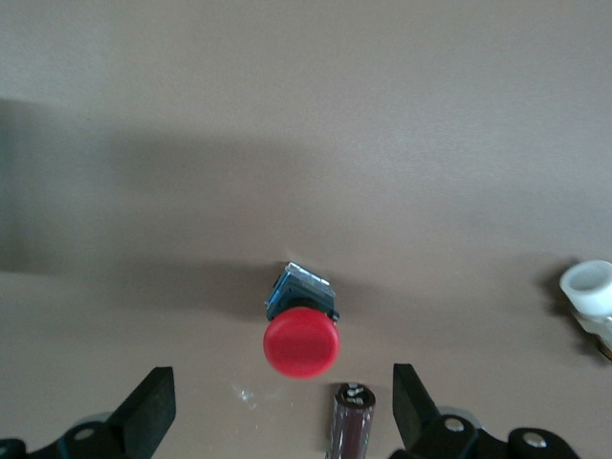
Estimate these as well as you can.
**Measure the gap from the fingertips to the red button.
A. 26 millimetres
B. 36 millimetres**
A

